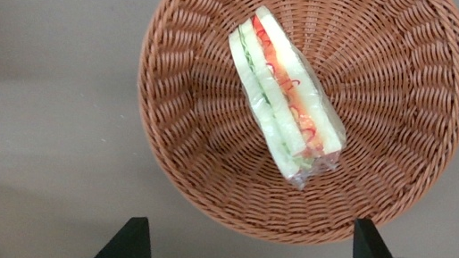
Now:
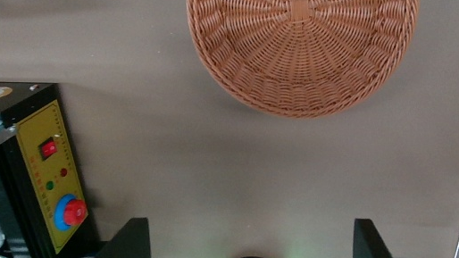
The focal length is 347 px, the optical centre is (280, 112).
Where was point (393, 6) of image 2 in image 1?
[432, 94]
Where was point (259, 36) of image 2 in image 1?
[243, 125]
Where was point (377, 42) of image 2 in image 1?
[407, 139]
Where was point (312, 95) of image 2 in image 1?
[315, 209]
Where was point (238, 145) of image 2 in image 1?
out of view
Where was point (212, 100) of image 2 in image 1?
[175, 207]
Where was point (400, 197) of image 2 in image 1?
out of view
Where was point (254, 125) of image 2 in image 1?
[233, 241]
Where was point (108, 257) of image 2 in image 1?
on the gripper
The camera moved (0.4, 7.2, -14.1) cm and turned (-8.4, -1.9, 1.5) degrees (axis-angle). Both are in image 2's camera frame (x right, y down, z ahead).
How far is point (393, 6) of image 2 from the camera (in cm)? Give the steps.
In image 1: (432, 94)
Lens distortion: small
Without the rotation = (432, 94) rotated by (8.4, 1.9, -1.5) degrees = (448, 37)
Shift in x = 448 - 393 = 55 px
Pixels from centre = 448 - 280 = 168 px
Depth = (focal length · move right - pixels from centre · move ahead) / shift = (347 · 0.4 - 168 · (-14.1)) / 55 = (138.8 - (-2368.8)) / 55 = 2507.6 / 55 = 45.6 cm
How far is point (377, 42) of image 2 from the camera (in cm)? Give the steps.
In image 1: (407, 139)
Lens distortion: small
Without the rotation = (407, 139) rotated by (8.4, 1.9, -1.5) degrees = (420, 85)
Shift in x = 420 - 377 = 43 px
Pixels from centre = 420 - 280 = 140 px
Depth = (focal length · move right - pixels from centre · move ahead) / shift = (347 · 0.4 - 140 · (-14.1)) / 43 = (138.8 - (-1974)) / 43 = 2112.8 / 43 = 49.1 cm
